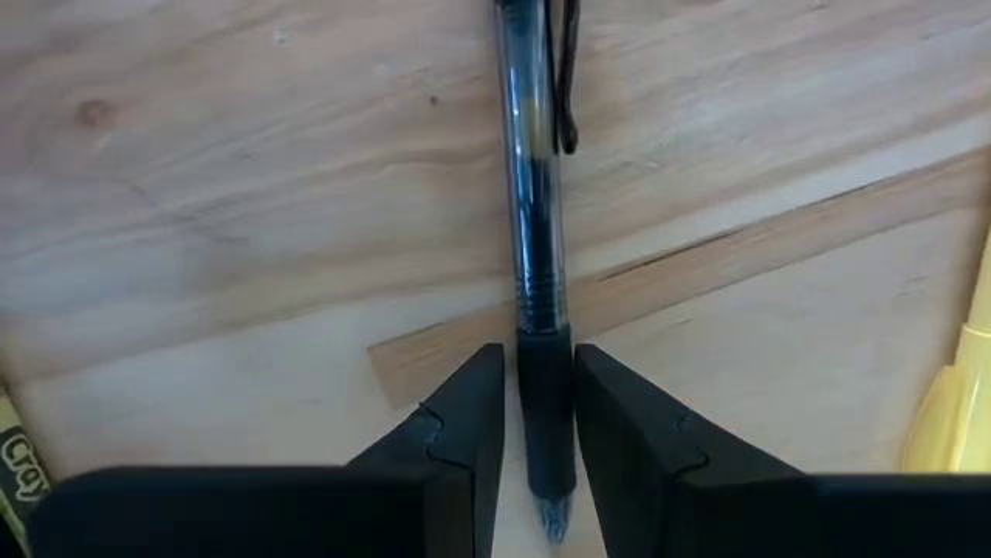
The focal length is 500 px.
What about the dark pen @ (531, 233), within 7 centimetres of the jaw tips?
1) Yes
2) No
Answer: 1)
